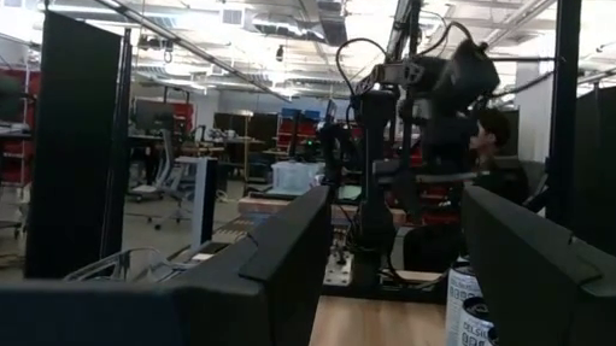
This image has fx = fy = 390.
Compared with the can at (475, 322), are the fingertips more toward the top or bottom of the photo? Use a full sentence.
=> The fingertips are nearer the top of the photo than the can at (475, 322).
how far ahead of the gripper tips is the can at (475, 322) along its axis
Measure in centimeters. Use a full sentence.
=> Depth-wise, along the approach, the can at (475, 322) lies in front of the fingers by 16.0 centimeters.
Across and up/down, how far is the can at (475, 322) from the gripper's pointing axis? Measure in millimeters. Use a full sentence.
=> The in-plane displacement from the gripper axis to the can at (475, 322) amounts to 81 millimeters right and 205 millimeters down.
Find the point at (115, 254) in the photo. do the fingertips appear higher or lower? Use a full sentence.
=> The fingertips are higher in the photo.
